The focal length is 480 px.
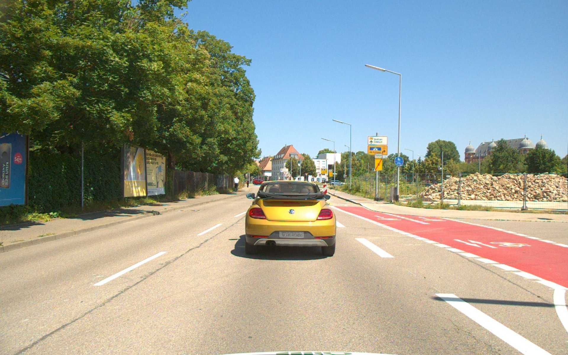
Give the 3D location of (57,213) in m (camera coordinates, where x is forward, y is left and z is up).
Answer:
(16.75, 8.10, -1.31)

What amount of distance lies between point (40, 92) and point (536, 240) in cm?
1391

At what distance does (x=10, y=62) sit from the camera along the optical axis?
12161 millimetres

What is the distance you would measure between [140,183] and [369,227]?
14762 mm

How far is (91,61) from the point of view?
1504 cm

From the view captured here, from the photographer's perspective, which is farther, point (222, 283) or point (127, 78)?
point (127, 78)

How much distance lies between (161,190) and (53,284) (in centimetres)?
2327

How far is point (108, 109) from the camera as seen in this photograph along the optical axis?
15.6 metres

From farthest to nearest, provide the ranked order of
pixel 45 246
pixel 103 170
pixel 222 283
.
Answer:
pixel 103 170 > pixel 45 246 > pixel 222 283

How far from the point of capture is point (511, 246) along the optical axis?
11701mm

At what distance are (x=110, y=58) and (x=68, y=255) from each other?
770 centimetres

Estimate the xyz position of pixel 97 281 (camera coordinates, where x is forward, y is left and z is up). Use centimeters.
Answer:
(719, 287, -154)

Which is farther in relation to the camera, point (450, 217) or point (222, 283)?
point (450, 217)

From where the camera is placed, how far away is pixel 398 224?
57.2 feet

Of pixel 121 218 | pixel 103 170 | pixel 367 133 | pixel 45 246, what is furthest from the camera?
pixel 367 133

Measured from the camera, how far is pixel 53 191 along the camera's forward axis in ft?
54.6

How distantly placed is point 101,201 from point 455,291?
57.5ft

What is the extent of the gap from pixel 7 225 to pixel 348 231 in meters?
10.0

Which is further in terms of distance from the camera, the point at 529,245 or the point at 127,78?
the point at 127,78

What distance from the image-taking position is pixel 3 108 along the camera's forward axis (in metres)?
11.7

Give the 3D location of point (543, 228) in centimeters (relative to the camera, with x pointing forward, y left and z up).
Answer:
(1619, -862, -175)

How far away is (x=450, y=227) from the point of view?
52.8ft

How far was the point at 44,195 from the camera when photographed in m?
16.0
